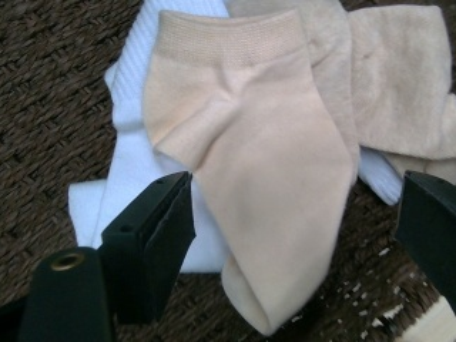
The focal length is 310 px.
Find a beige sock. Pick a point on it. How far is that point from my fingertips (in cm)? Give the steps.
Where the fingertips would meet: pixel (293, 191), depth ≈ 11.4 cm
Beige sock: pixel (238, 118), depth ≈ 15.1 cm
Forward = object depth − fingertip depth = 15.1 − 11.4 = 3.7 cm
Right of the fingertips ≈ -2.3 cm
Down from the fingertips ≈ -3.3 cm
Straight-line distance = √(forward² + right² + down²) = √(3.7² + (-2.3)² + (-3.3)²) = 5.5 cm
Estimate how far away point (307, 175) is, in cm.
16.0
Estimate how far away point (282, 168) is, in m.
0.16
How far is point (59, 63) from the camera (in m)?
0.16
